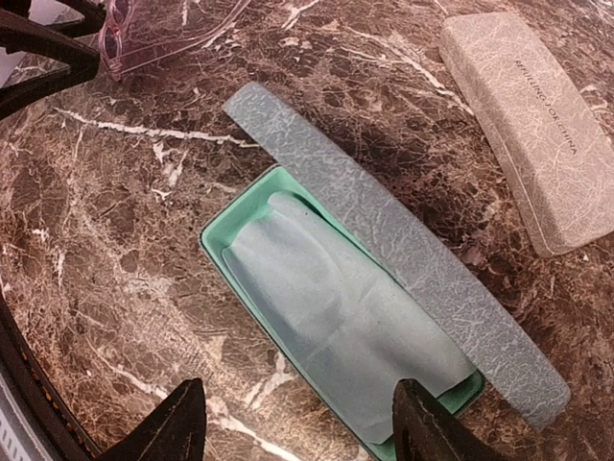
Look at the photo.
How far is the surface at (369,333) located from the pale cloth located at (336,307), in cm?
2.1 centimetres
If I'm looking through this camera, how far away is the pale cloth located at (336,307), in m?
0.159 metres
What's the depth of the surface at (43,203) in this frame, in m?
0.240 metres
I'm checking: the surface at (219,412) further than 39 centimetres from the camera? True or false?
false
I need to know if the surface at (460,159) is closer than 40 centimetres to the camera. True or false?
true
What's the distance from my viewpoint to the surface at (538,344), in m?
0.139 metres
